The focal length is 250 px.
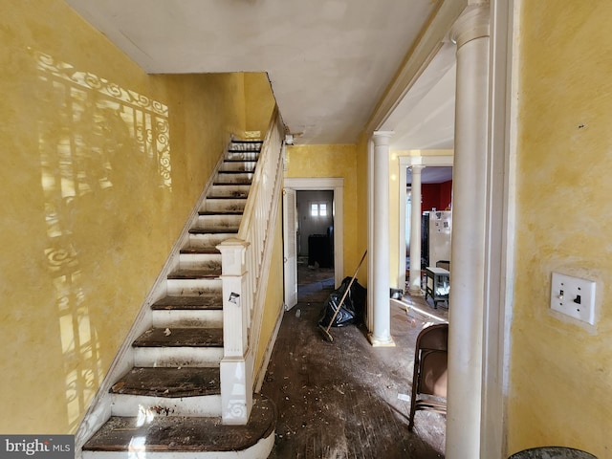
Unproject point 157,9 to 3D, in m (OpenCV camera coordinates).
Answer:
(-0.79, -1.17, 1.30)

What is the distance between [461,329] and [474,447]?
1.65 ft

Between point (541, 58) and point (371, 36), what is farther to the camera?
point (371, 36)

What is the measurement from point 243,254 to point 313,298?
322 cm

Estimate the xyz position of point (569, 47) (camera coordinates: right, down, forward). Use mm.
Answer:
(710, -491, 662)

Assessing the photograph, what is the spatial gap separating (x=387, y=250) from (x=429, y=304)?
6.61ft

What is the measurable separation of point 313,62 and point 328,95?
20.7 inches

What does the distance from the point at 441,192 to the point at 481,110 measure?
25.1 feet

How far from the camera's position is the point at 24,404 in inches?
44.6

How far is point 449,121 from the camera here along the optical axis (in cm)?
293

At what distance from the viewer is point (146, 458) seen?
1.39 meters

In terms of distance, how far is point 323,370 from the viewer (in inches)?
95.0

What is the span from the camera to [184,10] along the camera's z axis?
1304mm

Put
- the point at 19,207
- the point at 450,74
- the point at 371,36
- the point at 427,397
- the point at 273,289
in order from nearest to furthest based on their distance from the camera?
the point at 19,207 → the point at 371,36 → the point at 450,74 → the point at 427,397 → the point at 273,289

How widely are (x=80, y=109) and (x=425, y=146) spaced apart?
4299 mm

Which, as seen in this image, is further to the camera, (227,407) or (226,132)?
(226,132)

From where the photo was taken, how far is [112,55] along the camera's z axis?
1659 millimetres

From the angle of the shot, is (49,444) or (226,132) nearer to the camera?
(49,444)

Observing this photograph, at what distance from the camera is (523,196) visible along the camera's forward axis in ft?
2.64

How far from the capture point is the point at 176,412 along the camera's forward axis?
62.6 inches

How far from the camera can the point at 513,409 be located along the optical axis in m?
0.85

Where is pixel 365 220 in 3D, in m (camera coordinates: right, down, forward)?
(0.82, -0.12, 3.36)

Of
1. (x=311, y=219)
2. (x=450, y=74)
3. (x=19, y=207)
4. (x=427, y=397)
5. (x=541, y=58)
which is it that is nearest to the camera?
(x=541, y=58)
